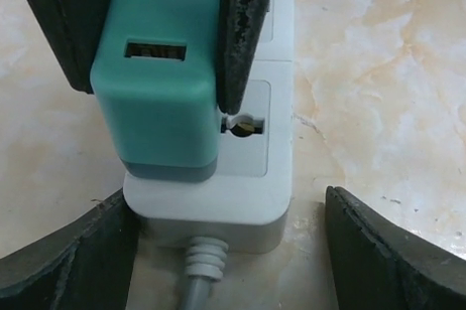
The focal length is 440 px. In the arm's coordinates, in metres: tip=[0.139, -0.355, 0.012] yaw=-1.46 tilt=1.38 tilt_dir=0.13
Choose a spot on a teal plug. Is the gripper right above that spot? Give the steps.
Teal plug: at (153, 64)
Spot straight below the gripper: (231, 197)
Offset right in the image ≈ -0.010 m
Offset up in the image ≈ 0.000 m
Image right, in the arm's axes = (cos(yaw), sin(yaw)) = (cos(-1.46), sin(-1.46)) = (0.111, -0.994)
Image up, in the arm's axes = (-sin(yaw), cos(yaw)) = (0.994, 0.111)
Move = offset right · image right + offset up · image up = -0.010 · (0.111, -0.994) + 0.000 · (0.994, 0.111) = (-0.001, 0.010) m
New position = tip + move = (0.139, -0.355) + (-0.001, 0.010) = (0.138, -0.345) m
Distance to move = √((-0.001)² + 0.010²) = 0.010 m
Lined up (within 0.02 m)? 0.010 < 0.02, so yes
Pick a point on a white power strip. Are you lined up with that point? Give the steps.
White power strip: at (231, 208)
Spot straight below the gripper: (231, 197)
Offset right in the image ≈ 0.003 m
Offset up in the image ≈ -0.013 m
Image right, in the arm's axes = (cos(yaw), sin(yaw)) = (cos(-1.46), sin(-1.46)) = (0.111, -0.994)
Image up, in the arm's axes = (-sin(yaw), cos(yaw)) = (0.994, 0.111)
Move = offset right · image right + offset up · image up = 0.003 · (0.111, -0.994) + (-0.013) · (0.994, 0.111) = (-0.013, -0.004) m
New position = tip + move = (0.139, -0.355) + (-0.013, -0.004) = (0.126, -0.359) m
Distance to move = √((-0.013)² + (-0.004)²) = 0.014 m
Lined up (within 0.02 m)? 0.014 < 0.02, so yes
